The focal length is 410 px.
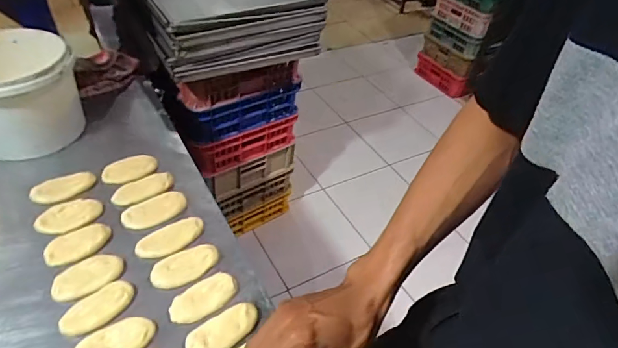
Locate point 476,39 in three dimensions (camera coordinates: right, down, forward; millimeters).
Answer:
(985, -787, 2414)

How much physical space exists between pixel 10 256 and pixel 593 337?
739mm

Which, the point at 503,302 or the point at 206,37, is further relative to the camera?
the point at 206,37

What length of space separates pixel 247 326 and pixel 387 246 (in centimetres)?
26.4

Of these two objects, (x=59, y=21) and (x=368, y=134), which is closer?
(x=59, y=21)

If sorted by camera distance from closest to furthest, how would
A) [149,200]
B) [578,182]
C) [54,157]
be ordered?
[578,182] < [149,200] < [54,157]

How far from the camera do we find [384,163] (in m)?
2.149

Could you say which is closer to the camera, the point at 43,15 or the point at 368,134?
the point at 43,15

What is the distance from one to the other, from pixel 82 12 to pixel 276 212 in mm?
1074

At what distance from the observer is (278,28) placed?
1.114 m

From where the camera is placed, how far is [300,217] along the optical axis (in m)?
1.799

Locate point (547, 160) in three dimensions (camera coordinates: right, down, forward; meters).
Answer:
(0.166, -0.009, 0.285)

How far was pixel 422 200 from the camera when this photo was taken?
43.1cm

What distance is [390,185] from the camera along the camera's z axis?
202.3 cm

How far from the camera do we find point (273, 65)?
1.202 metres

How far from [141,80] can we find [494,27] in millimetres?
2060

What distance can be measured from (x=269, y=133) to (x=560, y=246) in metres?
1.231

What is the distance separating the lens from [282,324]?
36.6cm

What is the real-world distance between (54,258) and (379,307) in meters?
0.512

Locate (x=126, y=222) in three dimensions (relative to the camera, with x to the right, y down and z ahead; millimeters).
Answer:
(-303, 80, 684)

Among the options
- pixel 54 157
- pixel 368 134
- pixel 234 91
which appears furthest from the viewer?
pixel 368 134

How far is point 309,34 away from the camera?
3.853 ft

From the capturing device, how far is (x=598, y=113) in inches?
9.74
